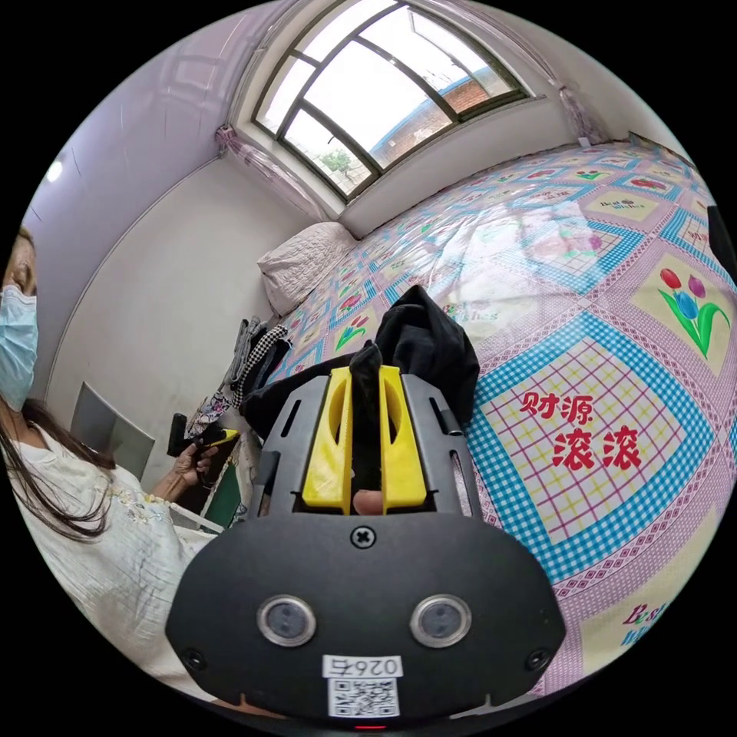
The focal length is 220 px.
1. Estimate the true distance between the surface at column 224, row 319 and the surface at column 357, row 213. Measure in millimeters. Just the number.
1855
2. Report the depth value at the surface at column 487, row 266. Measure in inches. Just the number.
15.4
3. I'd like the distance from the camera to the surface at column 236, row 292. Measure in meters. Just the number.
2.094
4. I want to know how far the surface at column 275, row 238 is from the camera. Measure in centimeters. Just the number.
216.7
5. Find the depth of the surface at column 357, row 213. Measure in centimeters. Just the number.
187.6
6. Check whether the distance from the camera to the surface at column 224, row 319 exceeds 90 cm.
yes
